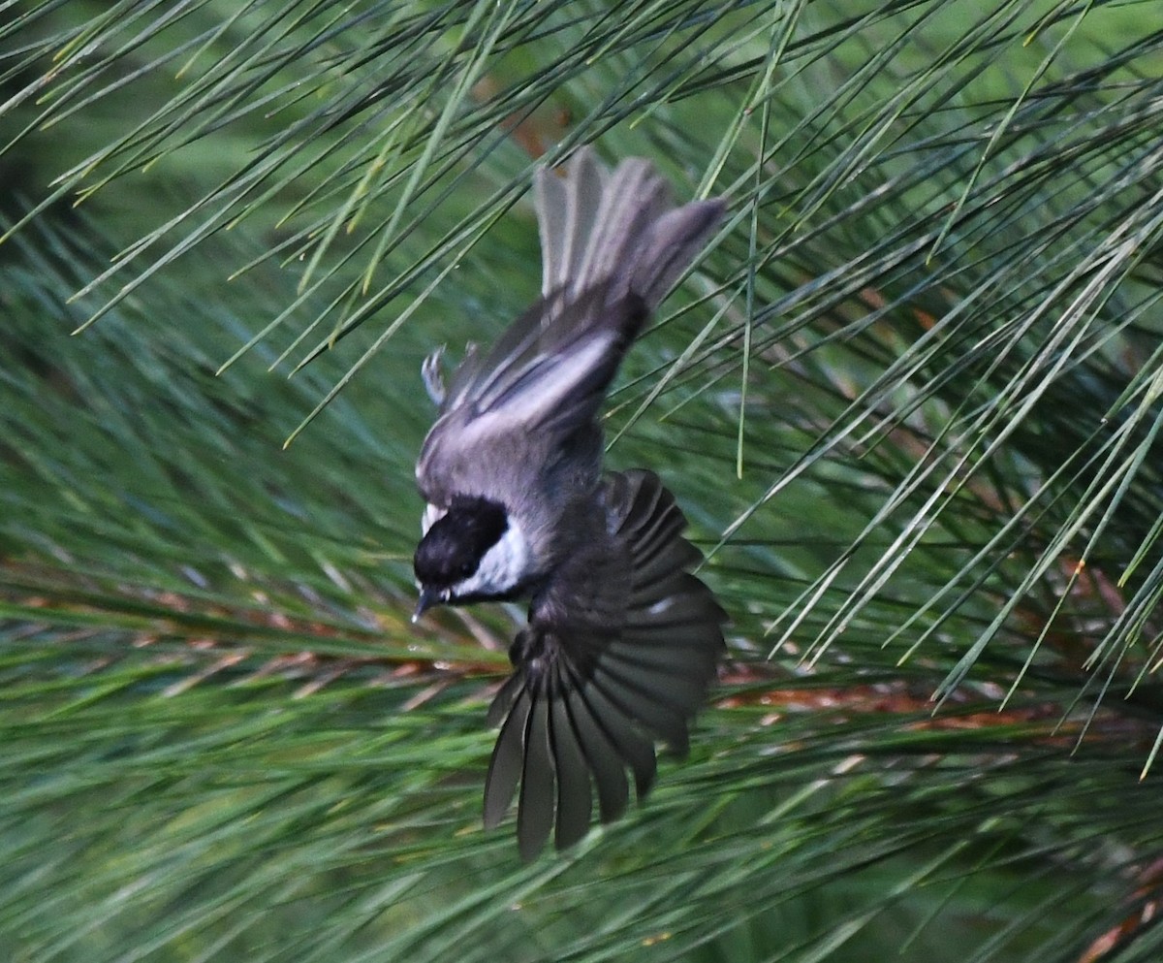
* **longest side of the bird @ (570, 512):** 13.0 centimetres.
